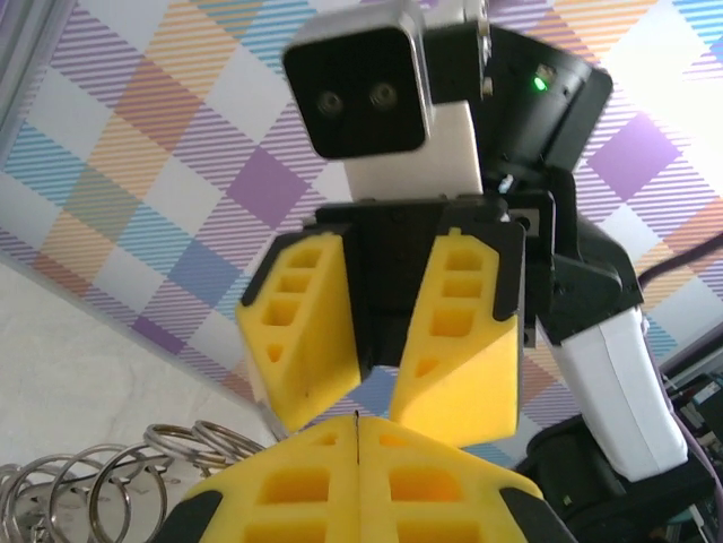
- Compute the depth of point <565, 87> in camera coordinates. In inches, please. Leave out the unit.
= 7.7
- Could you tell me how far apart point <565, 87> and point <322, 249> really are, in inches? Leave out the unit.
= 5.4
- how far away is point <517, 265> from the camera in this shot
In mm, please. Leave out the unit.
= 121
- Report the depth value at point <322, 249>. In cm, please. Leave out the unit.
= 14.6
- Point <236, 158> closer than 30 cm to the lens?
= nope
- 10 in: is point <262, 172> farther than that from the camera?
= yep
